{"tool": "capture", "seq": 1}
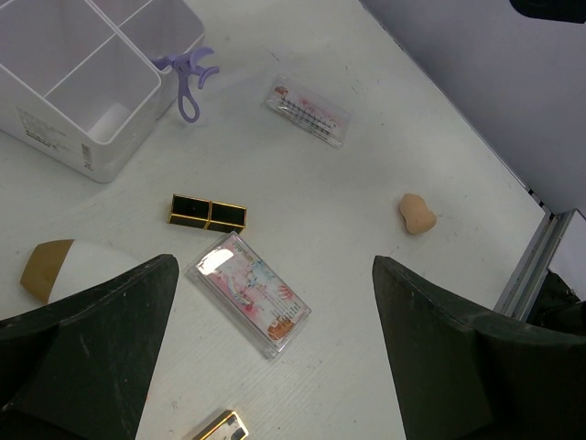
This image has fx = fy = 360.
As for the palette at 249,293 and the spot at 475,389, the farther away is the palette at 249,293.
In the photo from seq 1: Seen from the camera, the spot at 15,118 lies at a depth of 29.3 cm.
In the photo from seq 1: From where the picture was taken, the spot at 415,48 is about 69.6 cm away.
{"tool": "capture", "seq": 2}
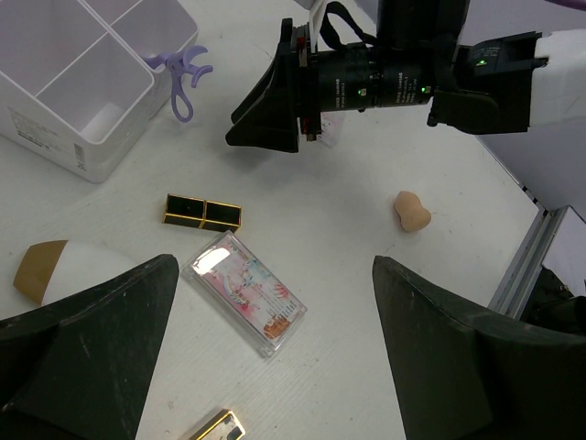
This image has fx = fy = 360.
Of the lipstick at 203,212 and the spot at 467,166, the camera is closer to the lipstick at 203,212.
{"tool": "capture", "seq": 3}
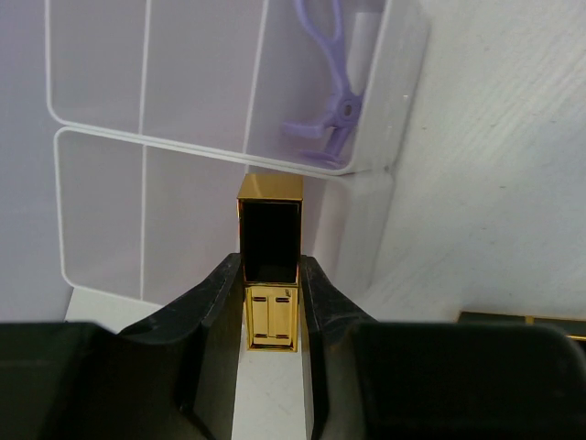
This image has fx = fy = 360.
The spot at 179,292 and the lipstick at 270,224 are 12.9 cm apart.
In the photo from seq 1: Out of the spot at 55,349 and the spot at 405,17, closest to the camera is the spot at 55,349.
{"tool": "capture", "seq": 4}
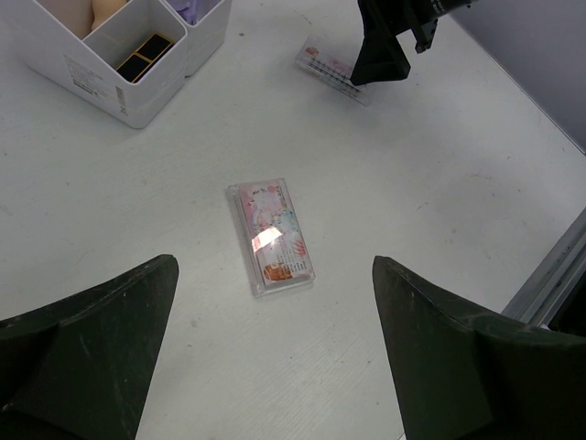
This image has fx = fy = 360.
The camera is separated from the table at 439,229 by 44.6 cm.
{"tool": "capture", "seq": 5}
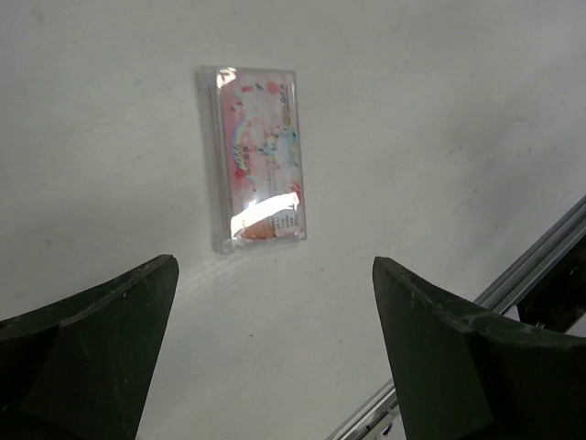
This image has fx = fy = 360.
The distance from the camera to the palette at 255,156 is 23.3 cm.
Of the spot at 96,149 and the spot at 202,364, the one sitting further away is the spot at 202,364.
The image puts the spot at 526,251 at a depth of 41.3 cm.
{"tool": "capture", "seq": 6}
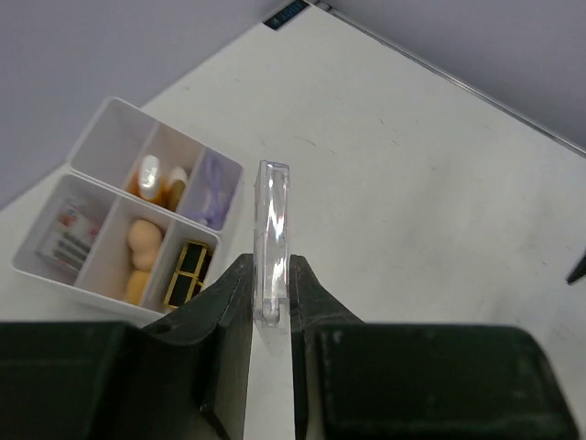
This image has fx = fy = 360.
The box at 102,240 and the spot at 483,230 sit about 47.7 cm from each other.
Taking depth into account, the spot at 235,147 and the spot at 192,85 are 13.6 cm apart.
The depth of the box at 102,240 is 32.7 cm.
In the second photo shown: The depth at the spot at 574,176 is 64.1 cm.
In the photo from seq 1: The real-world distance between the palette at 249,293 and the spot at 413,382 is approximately 25.7 cm.
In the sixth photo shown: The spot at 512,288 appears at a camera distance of 46.5 cm.
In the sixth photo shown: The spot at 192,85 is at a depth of 56.3 cm.
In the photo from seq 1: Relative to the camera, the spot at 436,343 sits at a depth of 8.6 cm.
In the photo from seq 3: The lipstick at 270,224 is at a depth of 13.0 cm.
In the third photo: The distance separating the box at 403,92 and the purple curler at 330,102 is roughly 4.2 cm.
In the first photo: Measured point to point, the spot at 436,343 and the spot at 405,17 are 75.4 cm apart.
